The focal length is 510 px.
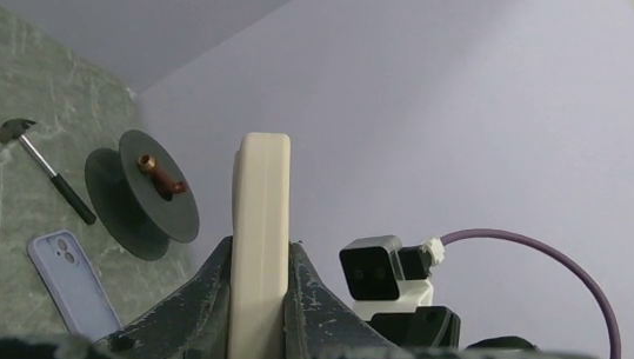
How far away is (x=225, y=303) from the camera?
9.7cm

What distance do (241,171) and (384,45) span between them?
885mm

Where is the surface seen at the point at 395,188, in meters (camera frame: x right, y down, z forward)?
(0.137, 0.017, 0.901)

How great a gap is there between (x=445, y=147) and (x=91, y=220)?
0.585m

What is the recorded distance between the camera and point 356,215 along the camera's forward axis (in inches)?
35.64

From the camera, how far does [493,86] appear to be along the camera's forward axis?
900 mm

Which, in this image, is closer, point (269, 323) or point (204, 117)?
point (269, 323)

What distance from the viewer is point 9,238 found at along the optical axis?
0.526 meters

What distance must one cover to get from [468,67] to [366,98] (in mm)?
185

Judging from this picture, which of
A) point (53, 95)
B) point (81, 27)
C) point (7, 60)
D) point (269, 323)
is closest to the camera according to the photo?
point (269, 323)

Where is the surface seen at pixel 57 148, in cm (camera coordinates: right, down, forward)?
(-36.2, -4.3, 68.6)

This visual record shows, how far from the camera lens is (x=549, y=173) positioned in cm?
85.9

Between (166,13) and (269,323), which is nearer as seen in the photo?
(269,323)

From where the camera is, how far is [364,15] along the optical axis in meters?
0.972

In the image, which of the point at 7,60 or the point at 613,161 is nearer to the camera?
the point at 7,60

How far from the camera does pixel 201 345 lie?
73mm

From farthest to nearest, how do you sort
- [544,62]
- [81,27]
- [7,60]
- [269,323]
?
[544,62], [81,27], [7,60], [269,323]

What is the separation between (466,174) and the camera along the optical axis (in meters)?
0.883

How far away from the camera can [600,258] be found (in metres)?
0.822

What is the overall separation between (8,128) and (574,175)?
83.7 centimetres

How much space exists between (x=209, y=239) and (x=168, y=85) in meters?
0.341

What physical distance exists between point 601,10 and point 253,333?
0.985 m

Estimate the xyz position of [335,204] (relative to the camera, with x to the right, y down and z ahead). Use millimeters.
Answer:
(32, 45, 917)
